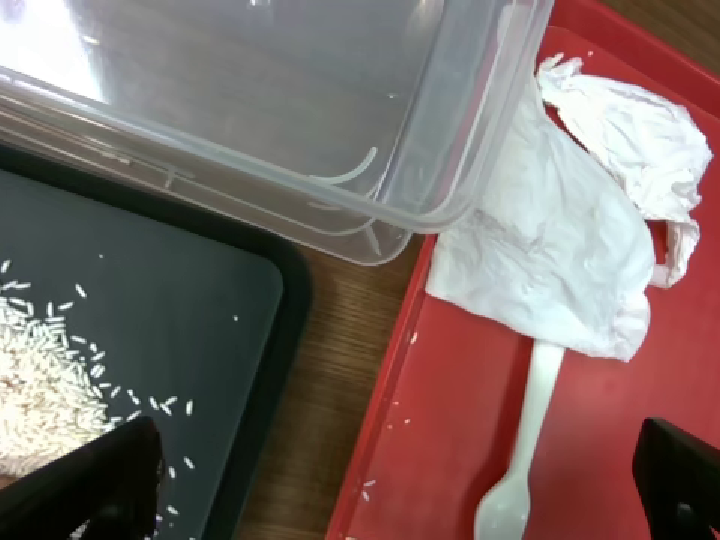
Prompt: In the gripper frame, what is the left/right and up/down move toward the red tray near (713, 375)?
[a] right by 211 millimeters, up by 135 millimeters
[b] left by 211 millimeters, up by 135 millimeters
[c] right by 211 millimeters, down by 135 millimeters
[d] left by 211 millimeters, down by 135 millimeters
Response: c

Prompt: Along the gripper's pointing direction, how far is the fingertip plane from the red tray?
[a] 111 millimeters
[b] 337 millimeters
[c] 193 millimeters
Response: c

